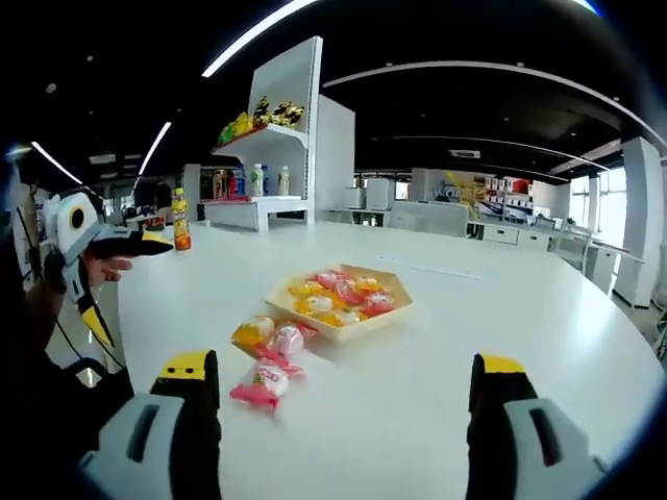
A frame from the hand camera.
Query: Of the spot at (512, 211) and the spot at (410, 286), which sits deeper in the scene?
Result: the spot at (512, 211)
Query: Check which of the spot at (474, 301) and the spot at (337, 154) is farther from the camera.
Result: the spot at (337, 154)
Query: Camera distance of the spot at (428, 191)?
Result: 6.58 meters
